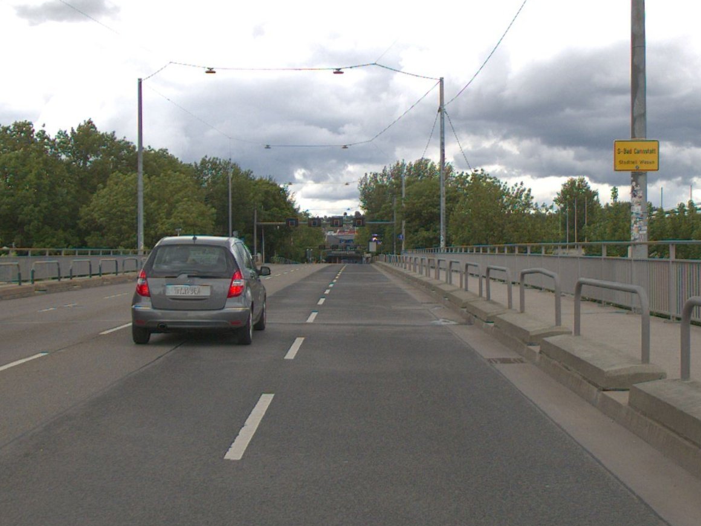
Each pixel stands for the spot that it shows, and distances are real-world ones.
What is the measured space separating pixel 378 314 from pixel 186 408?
12.2 m

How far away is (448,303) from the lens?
24390 millimetres

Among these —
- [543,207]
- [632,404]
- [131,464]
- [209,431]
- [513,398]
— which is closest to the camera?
[131,464]

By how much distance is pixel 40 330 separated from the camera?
1684 cm

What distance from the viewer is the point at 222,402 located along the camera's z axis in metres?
9.32

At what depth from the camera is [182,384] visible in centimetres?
1042

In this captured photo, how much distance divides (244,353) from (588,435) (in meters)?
6.50

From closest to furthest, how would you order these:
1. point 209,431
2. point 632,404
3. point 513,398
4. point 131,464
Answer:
point 131,464
point 209,431
point 632,404
point 513,398

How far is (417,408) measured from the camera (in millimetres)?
8944

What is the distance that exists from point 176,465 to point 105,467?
469 mm

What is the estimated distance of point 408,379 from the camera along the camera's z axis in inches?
426

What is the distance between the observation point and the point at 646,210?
210 ft

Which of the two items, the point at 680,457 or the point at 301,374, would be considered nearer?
the point at 680,457

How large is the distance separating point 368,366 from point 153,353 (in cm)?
299

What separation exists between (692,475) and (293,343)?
29.4 ft

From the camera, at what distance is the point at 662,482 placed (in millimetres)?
6297

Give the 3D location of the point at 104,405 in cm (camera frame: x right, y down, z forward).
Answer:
(-225, 125, 906)

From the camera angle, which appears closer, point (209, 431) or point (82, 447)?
point (82, 447)

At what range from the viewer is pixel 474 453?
23.4ft

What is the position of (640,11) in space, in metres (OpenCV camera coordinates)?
(5.90, -4.88, 19.55)

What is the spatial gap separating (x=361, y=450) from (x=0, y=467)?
2470mm

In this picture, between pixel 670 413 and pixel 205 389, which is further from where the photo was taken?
pixel 205 389

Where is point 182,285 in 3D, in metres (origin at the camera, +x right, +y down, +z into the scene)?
(-2.32, 0.29, 13.58)
